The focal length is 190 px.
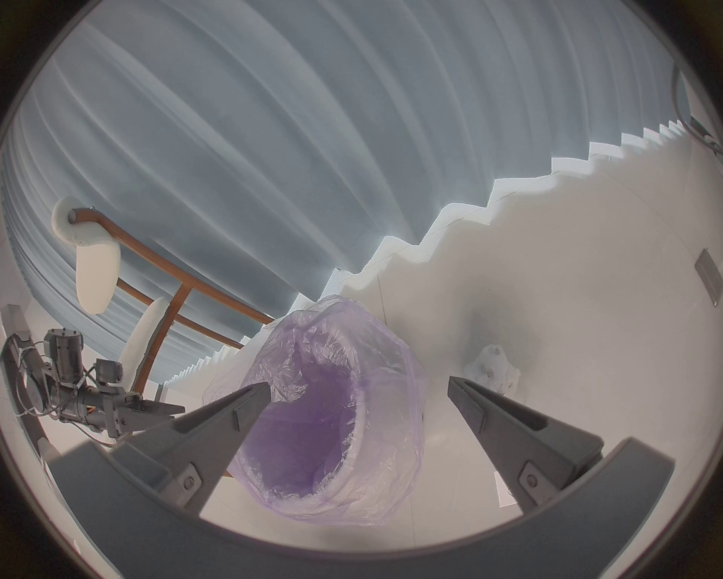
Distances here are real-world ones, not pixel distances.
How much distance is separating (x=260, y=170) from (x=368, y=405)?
0.44 m

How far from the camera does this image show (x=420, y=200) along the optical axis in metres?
0.46

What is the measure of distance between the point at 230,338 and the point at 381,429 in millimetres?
836

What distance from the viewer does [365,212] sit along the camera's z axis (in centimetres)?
53.3

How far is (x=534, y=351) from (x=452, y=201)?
444mm

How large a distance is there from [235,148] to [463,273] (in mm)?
556

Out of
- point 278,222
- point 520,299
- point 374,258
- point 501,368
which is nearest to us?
point 501,368

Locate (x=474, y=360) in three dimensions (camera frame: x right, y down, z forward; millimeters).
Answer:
(209, 129, 315)

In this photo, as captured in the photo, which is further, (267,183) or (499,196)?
(499,196)

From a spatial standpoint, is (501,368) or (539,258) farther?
(539,258)

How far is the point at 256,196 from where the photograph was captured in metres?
0.45

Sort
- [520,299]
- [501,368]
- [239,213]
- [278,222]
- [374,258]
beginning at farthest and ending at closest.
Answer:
[374,258]
[278,222]
[239,213]
[520,299]
[501,368]

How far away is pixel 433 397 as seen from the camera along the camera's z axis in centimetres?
32.1

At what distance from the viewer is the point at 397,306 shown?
1.599 ft

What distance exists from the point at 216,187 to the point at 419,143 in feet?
1.66

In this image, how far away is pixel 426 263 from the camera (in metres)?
0.51

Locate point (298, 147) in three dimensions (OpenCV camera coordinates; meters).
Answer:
(-0.138, -0.318, 0.365)

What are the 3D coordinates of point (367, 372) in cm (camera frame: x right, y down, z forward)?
(0.6, 7.1, 16.2)

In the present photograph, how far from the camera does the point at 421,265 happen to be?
20.23 inches

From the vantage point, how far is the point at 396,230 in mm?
528

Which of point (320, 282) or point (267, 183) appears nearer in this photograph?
point (267, 183)

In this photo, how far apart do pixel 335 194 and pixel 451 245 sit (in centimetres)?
33.2

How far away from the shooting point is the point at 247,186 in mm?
425
